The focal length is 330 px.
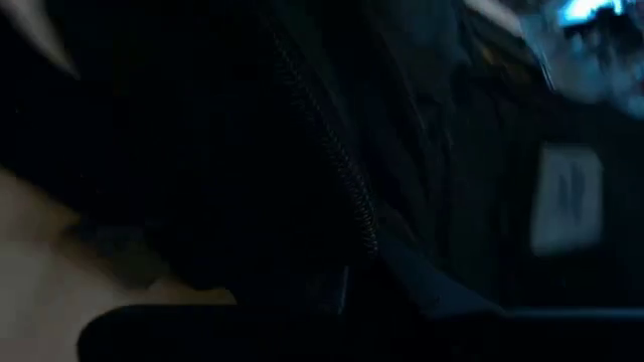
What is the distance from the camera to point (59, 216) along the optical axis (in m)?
0.17

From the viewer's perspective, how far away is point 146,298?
0.591ft

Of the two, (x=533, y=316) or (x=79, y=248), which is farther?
(x=79, y=248)

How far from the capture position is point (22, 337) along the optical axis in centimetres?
15.1

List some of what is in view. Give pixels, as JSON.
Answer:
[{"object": "zipper", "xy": [337, 166]}]

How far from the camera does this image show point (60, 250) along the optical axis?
0.17m

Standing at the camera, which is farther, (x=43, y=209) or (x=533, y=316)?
(x=43, y=209)

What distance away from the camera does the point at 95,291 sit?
0.17 m

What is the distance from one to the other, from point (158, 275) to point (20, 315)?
0.06 meters

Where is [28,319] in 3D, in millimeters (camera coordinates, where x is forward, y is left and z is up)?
(154, 140, -65)

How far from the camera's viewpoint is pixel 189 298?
0.19 meters

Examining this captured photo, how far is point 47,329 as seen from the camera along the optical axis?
156 millimetres

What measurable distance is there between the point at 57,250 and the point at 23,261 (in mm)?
14

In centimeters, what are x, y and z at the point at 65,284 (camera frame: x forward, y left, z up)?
(16.6, 13.3, -5.2)

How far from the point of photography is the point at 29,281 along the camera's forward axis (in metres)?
0.16

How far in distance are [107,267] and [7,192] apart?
0.206 feet

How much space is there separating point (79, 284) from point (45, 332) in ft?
0.08
